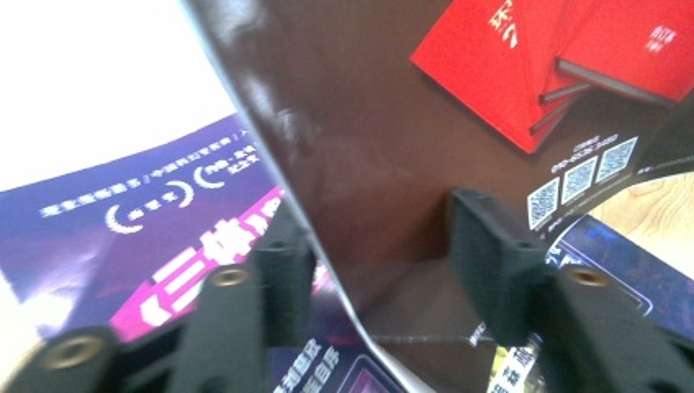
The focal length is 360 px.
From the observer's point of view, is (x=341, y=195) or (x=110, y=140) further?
(x=110, y=140)

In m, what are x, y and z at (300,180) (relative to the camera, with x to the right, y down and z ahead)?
(-0.010, -0.003, 0.078)

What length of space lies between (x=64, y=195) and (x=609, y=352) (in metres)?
0.161

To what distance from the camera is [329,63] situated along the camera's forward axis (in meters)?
0.087

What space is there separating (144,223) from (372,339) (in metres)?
0.092

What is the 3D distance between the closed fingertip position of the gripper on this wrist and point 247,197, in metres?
0.060

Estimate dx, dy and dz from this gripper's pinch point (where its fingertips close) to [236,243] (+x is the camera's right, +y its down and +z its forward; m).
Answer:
(-0.051, 0.010, 0.018)

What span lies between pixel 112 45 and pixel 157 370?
9.97 inches

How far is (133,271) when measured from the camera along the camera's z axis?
11.8 cm

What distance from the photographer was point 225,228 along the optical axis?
0.135 m

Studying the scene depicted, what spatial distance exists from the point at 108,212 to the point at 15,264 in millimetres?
29

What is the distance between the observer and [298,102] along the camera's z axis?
85 mm

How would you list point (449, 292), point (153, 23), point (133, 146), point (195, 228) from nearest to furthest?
point (449, 292) < point (195, 228) < point (133, 146) < point (153, 23)

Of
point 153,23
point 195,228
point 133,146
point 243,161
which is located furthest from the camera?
point 153,23

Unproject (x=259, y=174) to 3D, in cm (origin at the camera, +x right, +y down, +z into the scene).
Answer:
(-3.8, -1.0, 15.4)

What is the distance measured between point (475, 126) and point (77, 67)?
0.240 metres

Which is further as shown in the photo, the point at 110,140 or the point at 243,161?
the point at 110,140

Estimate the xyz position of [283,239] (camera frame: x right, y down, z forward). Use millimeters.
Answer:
(-14, 9, 77)

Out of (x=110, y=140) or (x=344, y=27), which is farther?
(x=110, y=140)

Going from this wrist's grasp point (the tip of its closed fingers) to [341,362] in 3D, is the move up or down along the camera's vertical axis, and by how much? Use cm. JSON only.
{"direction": "down", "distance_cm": 4.5}

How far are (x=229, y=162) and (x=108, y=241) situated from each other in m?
0.055

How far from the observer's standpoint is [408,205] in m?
0.091

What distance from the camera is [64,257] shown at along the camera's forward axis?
11.5 cm

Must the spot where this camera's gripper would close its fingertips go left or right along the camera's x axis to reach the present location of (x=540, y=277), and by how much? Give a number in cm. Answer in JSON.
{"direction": "right", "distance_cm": 2.9}

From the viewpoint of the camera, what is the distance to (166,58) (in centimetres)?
23.5

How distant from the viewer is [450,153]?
3.61 inches

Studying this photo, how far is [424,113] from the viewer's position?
0.083 m
